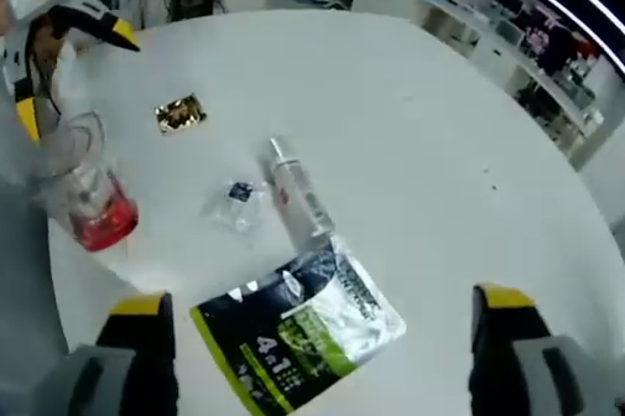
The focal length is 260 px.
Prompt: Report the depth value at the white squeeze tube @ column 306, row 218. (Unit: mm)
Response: 234 millimeters

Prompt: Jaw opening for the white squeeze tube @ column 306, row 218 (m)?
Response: 0.039 meters

